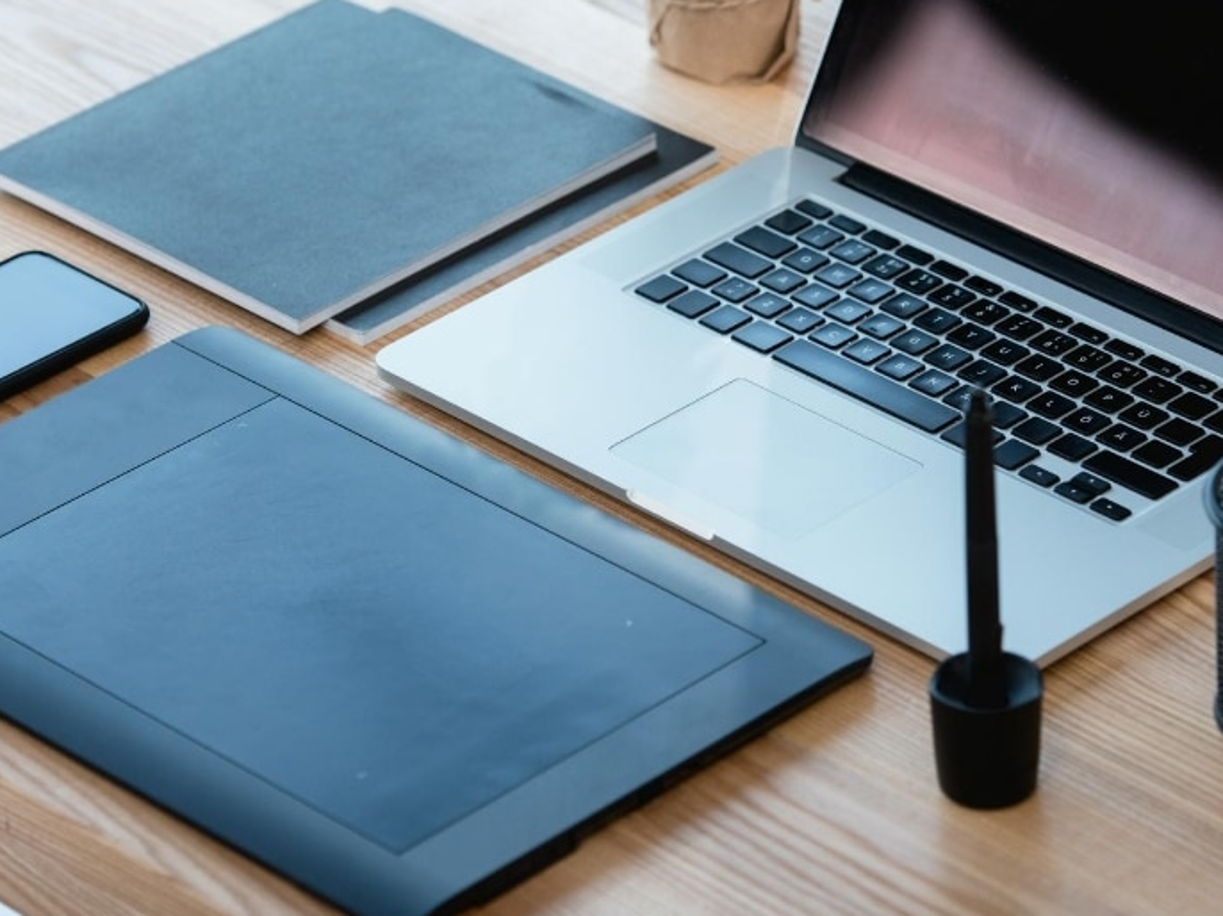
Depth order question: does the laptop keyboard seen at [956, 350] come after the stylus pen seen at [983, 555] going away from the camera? yes
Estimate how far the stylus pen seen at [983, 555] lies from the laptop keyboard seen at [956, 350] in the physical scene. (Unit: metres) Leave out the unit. 0.236
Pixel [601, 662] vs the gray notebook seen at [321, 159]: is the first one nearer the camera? yes
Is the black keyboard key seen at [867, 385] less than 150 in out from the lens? yes
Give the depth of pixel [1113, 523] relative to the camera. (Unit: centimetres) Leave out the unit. 150.7
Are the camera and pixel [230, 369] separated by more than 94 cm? yes
